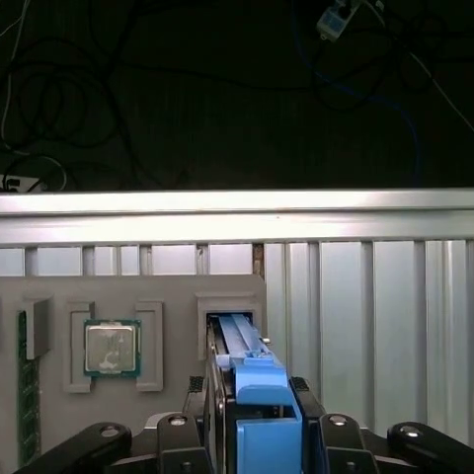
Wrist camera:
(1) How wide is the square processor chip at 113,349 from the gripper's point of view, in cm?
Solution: 3.6 cm
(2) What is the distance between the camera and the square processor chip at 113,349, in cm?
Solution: 25.4 cm
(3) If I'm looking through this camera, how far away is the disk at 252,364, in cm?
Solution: 13.9 cm
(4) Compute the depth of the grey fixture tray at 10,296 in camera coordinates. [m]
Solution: 0.262 m
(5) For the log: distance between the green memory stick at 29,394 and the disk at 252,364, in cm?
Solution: 18.1 cm
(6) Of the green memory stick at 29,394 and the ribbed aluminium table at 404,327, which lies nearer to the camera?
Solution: the green memory stick
